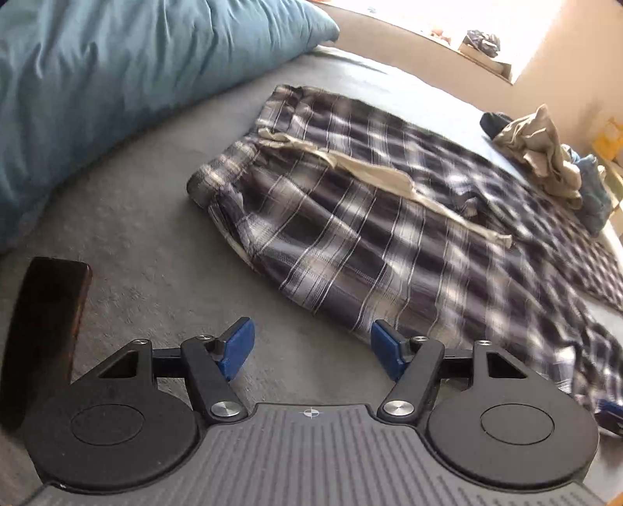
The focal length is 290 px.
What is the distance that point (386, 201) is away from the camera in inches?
12.79

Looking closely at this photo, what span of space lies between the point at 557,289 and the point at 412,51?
132.3 centimetres

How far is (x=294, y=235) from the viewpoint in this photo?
0.873 feet

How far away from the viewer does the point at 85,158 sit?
9.26 inches

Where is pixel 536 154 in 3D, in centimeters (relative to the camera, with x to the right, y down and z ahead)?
(52.7, -24.8, 50.1)

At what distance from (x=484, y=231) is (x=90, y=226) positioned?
465 millimetres

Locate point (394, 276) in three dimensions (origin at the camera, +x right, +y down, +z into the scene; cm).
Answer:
(7.3, 1.5, 25.6)

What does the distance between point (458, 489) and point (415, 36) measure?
1587mm

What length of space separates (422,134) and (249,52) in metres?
0.338

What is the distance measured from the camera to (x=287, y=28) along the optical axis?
471mm

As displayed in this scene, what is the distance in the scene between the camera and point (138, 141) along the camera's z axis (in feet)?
1.003

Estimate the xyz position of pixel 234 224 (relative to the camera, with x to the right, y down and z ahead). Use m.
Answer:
(-0.067, -0.030, 0.241)

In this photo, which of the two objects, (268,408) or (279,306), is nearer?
(268,408)

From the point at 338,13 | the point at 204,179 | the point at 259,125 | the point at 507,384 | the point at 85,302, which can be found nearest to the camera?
the point at 507,384

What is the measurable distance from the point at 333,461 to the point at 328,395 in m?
0.157

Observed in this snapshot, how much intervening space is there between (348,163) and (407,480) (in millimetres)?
335

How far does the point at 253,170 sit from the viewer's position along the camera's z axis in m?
0.290

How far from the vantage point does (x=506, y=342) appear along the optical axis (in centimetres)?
23.0

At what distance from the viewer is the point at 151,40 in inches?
8.99

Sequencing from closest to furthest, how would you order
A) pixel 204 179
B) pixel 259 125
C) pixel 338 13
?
1. pixel 204 179
2. pixel 259 125
3. pixel 338 13

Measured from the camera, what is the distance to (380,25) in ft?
3.444

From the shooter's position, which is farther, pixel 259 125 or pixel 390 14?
pixel 390 14

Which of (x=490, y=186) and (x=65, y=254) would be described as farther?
(x=490, y=186)
